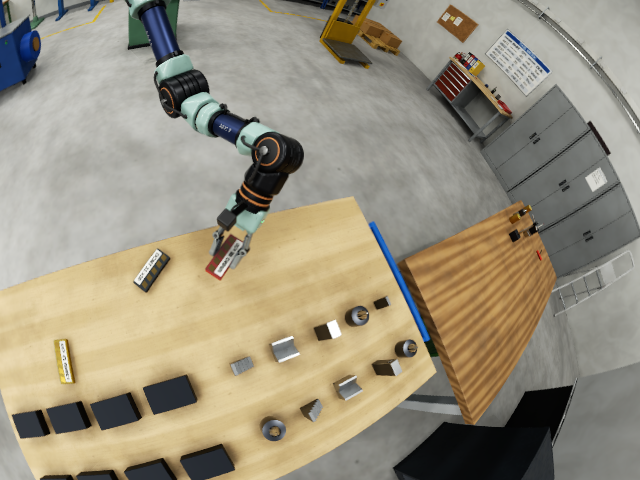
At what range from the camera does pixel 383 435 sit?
1.410m

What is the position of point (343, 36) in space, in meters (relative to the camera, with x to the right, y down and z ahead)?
(0.404, -3.501, 3.477)

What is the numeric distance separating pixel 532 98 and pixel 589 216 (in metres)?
2.311

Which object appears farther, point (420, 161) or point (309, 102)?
point (420, 161)

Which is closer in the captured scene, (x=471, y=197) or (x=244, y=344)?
(x=244, y=344)

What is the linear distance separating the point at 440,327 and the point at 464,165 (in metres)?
3.467

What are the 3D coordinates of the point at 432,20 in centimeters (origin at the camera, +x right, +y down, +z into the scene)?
(258.2, -503.8, 401.6)

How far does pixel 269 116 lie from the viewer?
7.352 feet

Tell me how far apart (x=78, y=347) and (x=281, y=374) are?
18.73 inches

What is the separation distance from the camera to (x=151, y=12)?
319 millimetres

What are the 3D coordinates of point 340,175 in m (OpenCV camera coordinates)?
(0.182, -0.572, 2.239)

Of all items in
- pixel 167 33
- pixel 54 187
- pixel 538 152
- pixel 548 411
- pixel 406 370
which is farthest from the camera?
pixel 538 152

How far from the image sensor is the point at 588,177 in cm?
235.1

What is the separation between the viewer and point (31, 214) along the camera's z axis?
1.032m

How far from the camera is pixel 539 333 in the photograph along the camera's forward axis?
8.621ft

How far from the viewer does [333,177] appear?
2196 mm

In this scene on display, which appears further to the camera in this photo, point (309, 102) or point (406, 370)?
point (309, 102)

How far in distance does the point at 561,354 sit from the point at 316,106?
17.917 ft

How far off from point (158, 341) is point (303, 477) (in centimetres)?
144.3

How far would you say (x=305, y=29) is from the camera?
3650mm

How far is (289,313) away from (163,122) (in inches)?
82.87

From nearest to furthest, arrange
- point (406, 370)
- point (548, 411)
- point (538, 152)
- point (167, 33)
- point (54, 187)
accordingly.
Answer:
point (167, 33), point (406, 370), point (54, 187), point (548, 411), point (538, 152)

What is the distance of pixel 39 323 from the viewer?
12.55 inches
